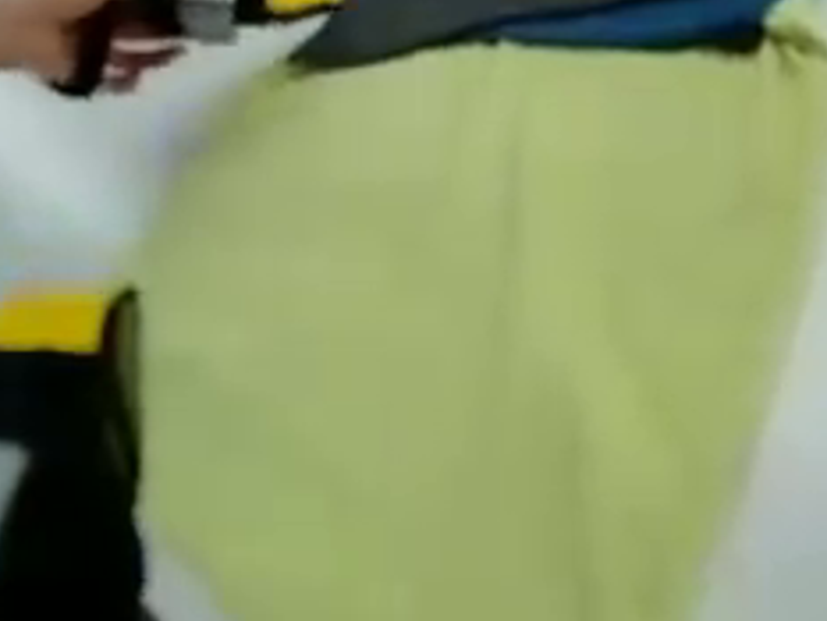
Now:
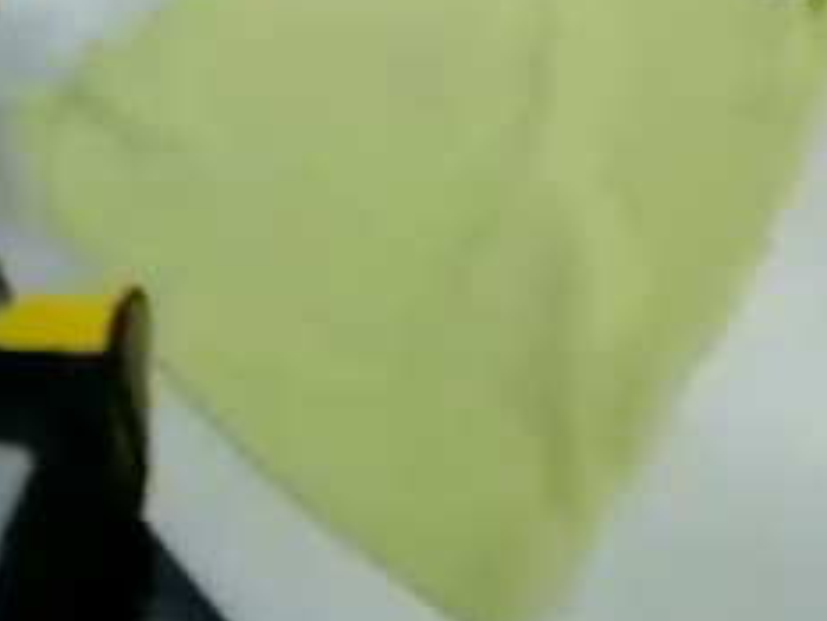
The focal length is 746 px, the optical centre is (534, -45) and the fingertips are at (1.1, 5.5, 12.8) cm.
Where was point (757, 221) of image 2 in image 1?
[771, 330]
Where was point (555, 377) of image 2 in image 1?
[580, 544]
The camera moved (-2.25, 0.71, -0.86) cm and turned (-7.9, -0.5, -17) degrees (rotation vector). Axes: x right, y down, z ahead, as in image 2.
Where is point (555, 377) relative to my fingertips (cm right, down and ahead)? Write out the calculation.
Match in image 1: (580, 544)
Lens distortion: too large to triangulate
Depth by eye ≈ 17.0 cm
Right of the camera ≈ 0.5 cm
Down from the camera ≈ 10.9 cm
Offset = (right, down, depth) - fingertips = (0.5, 10.9, 17.0) - (1.1, 5.5, 12.8) = (-0.6, 5.4, 4.2) cm
Between the fingers? no
